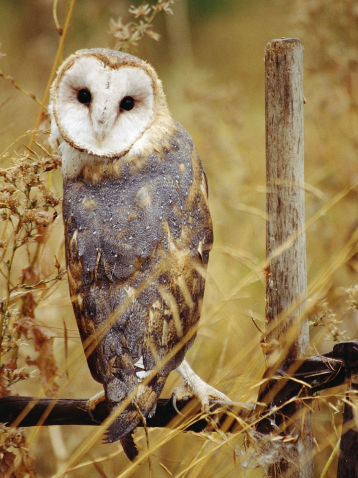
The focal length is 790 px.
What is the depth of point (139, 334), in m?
0.630
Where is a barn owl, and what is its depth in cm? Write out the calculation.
Pixel: (130, 230)
Edges: (110, 52), (135, 453)
Apparent span = sqrt((135 - 110)^2 + (453 - 52)^2) = 402 px
True span: about 33.0 cm
Depth = focal length * true span / apparent span = 790 * 33.0 / 402 = 64.9 cm
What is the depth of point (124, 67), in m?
0.630
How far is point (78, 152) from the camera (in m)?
0.661
